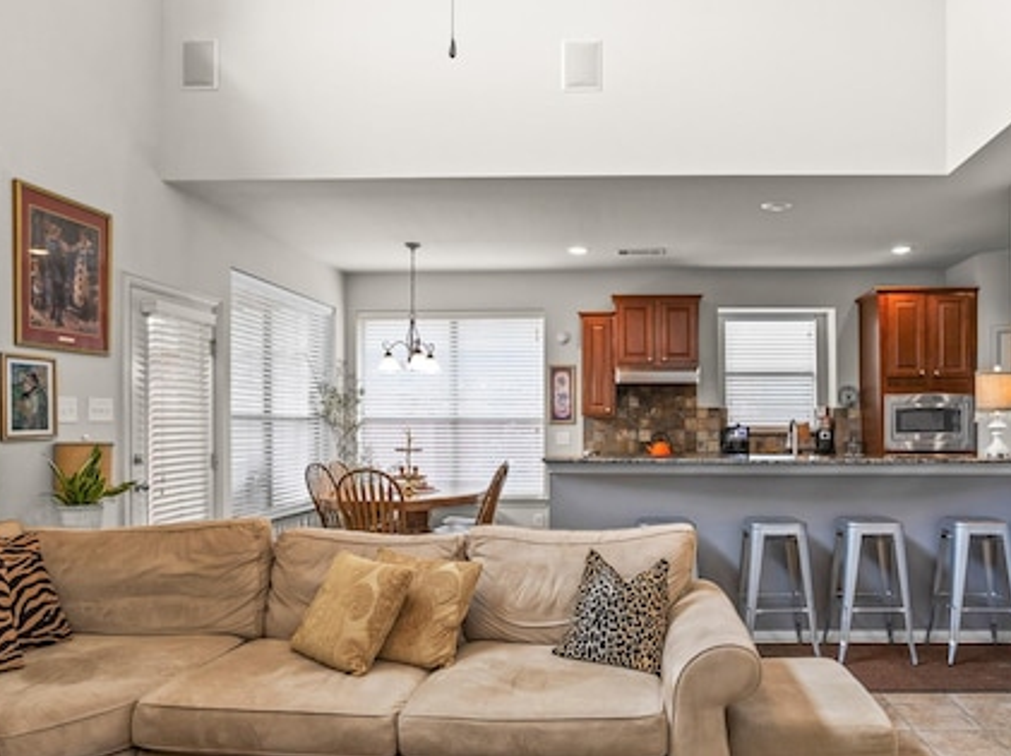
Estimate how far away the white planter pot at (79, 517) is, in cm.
342.8
